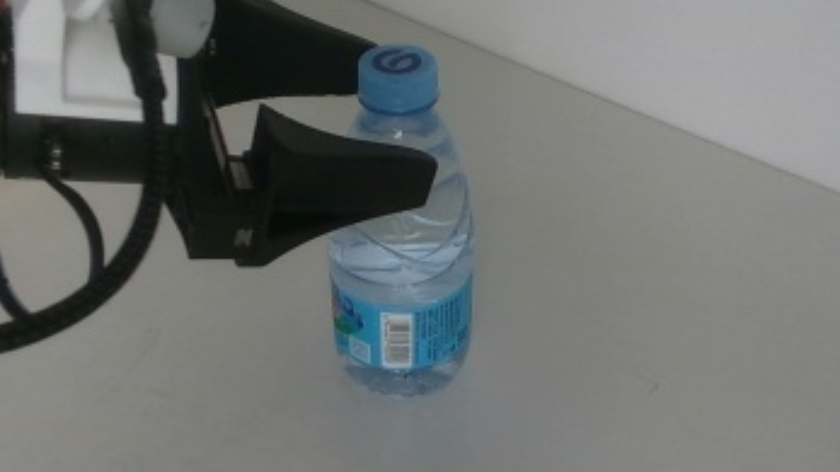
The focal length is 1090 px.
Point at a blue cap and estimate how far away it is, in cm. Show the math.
Position in the image: (398, 68)
Edges: (359, 79), (436, 79)
Size in pixels = 436 - 359 = 77 px
Real size ≈ 3.0 cm
Depth = focal length · real size / size in pixels = 1090 · 3.0 / 77 = 42.5 cm
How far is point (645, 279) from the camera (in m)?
0.593
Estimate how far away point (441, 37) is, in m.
0.804
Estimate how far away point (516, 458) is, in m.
0.491
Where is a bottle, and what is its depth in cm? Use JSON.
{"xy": [403, 257], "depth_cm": 45.8}
